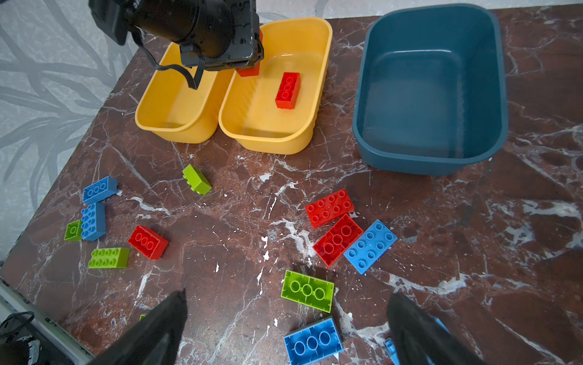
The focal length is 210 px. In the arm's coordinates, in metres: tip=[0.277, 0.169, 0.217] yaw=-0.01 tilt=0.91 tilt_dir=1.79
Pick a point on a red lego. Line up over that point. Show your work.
Red lego: at (345, 231)
Where the gripper would land: (323, 286)
Error right in the picture: about 0.034 m
Error up in the picture: about 0.065 m
Picture right, in the arm's axes = (cos(yaw), sin(yaw)) = (cos(-0.01), sin(-0.01)) = (1.000, -0.010)
Picture up, in the arm's axes = (-sin(yaw), cos(yaw)) = (0.010, 1.000)
Move = error right * picture right + error up * picture up = 0.034 * (1.000, -0.010) + 0.065 * (0.010, 1.000) = (0.035, 0.065) m
Target = tip + move = (0.277, 0.169) + (0.035, 0.065) = (0.312, 0.234) m
Distance to move = sqrt(0.035^2 + 0.065^2) = 0.074 m
Lined up already (within 0.02 m)? 0.074 >= 0.02, so no
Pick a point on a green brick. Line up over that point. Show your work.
Green brick: at (304, 289)
Where the gripper would land: (323, 286)
Error right in the picture: about -0.024 m
Error up in the picture: about -0.003 m
Picture right, in the arm's axes = (cos(yaw), sin(yaw)) = (cos(-0.01), sin(-0.01)) = (1.000, -0.010)
Picture up, in the arm's axes = (-sin(yaw), cos(yaw)) = (0.010, 1.000)
Move = error right * picture right + error up * picture up = -0.024 * (1.000, -0.010) + (-0.003) * (0.010, 1.000) = (-0.024, -0.003) m
Target = tip + move = (0.277, 0.169) + (-0.024, -0.003) = (0.253, 0.166) m
Distance to move = sqrt((-0.024)^2 + (-0.003)^2) = 0.024 m
Lined up already (within 0.02 m)? 0.024 >= 0.02, so no
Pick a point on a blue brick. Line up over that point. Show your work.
Blue brick: at (377, 238)
Where the gripper would land: (323, 286)
Error right in the picture: about 0.074 m
Error up in the picture: about 0.053 m
Picture right, in the arm's axes = (cos(yaw), sin(yaw)) = (cos(-0.01), sin(-0.01)) = (1.000, -0.010)
Picture up, in the arm's axes = (-sin(yaw), cos(yaw)) = (0.010, 1.000)
Move = error right * picture right + error up * picture up = 0.074 * (1.000, -0.010) + 0.053 * (0.010, 1.000) = (0.075, 0.052) m
Target = tip + move = (0.277, 0.169) + (0.075, 0.052) = (0.352, 0.221) m
Distance to move = sqrt(0.075^2 + 0.052^2) = 0.091 m
Lined up already (within 0.02 m)? 0.091 >= 0.02, so no
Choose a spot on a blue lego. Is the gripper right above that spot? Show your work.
Blue lego: at (312, 342)
Where the gripper would land: (323, 286)
Error right in the picture: about -0.016 m
Error up in the picture: about -0.057 m
Picture right, in the arm's axes = (cos(yaw), sin(yaw)) = (cos(-0.01), sin(-0.01)) = (1.000, -0.010)
Picture up, in the arm's axes = (-sin(yaw), cos(yaw)) = (0.010, 1.000)
Move = error right * picture right + error up * picture up = -0.016 * (1.000, -0.010) + (-0.057) * (0.010, 1.000) = (-0.017, -0.057) m
Target = tip + move = (0.277, 0.169) + (-0.017, -0.057) = (0.260, 0.112) m
Distance to move = sqrt((-0.017)^2 + (-0.057)^2) = 0.059 m
Lined up (within 0.02 m)? 0.059 >= 0.02, so no
